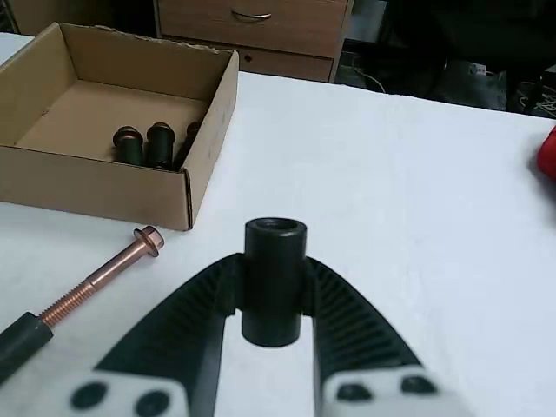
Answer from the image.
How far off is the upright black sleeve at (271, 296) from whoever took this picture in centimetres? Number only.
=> 12
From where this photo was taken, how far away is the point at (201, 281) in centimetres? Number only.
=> 12
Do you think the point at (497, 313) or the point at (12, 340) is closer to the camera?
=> point at (12, 340)
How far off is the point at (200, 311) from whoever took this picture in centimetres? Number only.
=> 10
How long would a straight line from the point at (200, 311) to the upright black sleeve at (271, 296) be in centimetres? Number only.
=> 3
